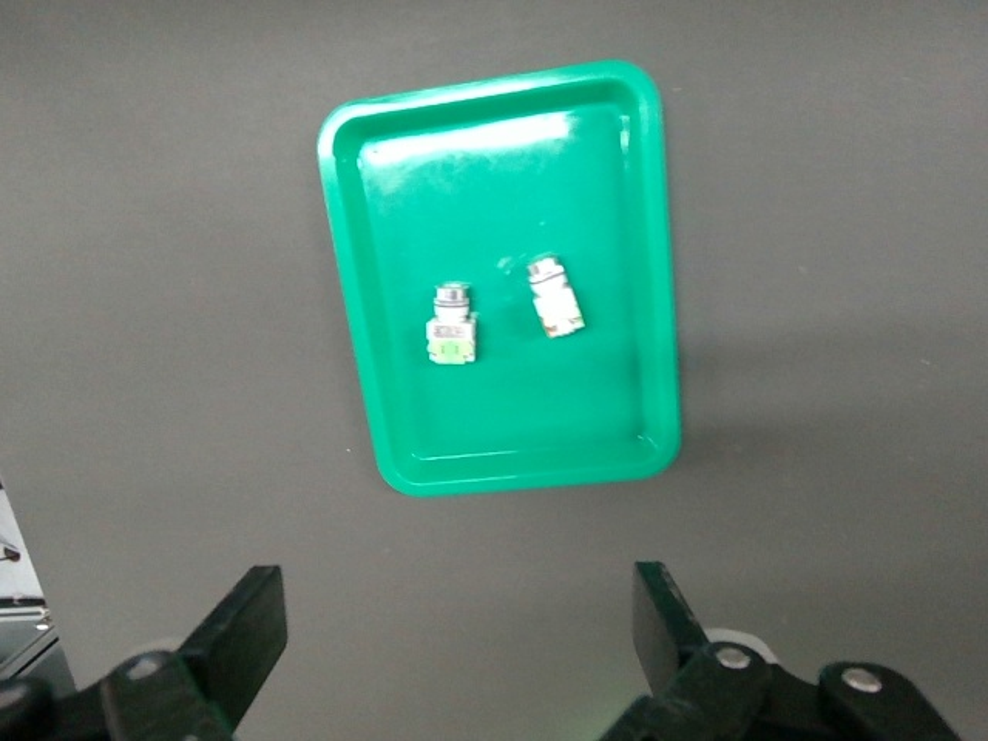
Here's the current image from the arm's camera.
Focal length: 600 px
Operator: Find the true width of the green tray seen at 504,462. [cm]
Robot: About 26.6 centimetres, judging by the image.
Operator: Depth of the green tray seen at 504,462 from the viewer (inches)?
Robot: About 21.3 inches from the camera.
